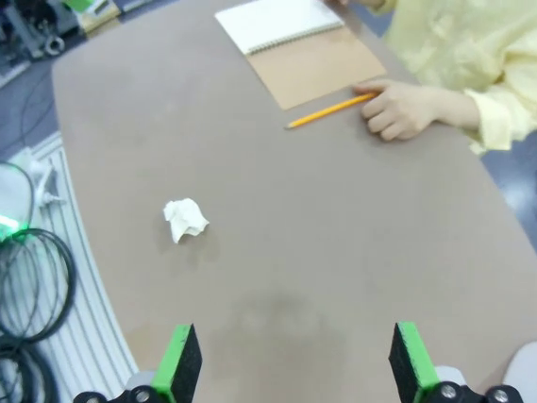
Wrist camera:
Operator: I need the width of the ball. Give it in cm.
Robot: Looks like 4.3 centimetres.
Operator: What's the depth of the ball in this frame, in cm?
Robot: The depth is 40.7 centimetres.
